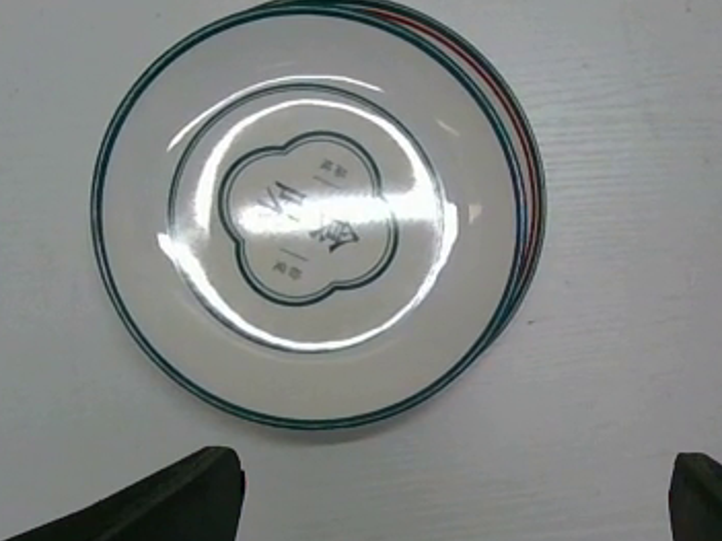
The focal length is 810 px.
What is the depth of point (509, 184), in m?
0.357
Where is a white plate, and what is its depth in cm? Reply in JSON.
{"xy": [311, 217], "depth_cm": 35.0}
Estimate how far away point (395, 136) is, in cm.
35.4
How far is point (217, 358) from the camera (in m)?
0.342
